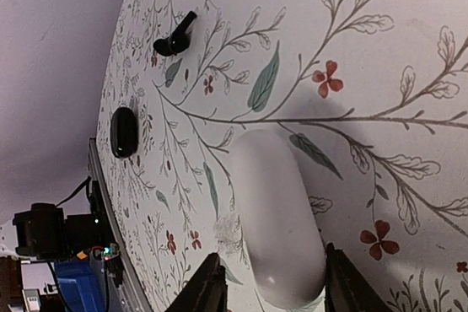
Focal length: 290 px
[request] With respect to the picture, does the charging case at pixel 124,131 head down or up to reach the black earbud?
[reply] Up
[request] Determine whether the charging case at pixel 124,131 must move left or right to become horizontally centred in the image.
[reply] Right
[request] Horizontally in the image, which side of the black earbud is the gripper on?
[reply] Right
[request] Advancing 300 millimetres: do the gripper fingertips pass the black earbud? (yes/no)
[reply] Yes
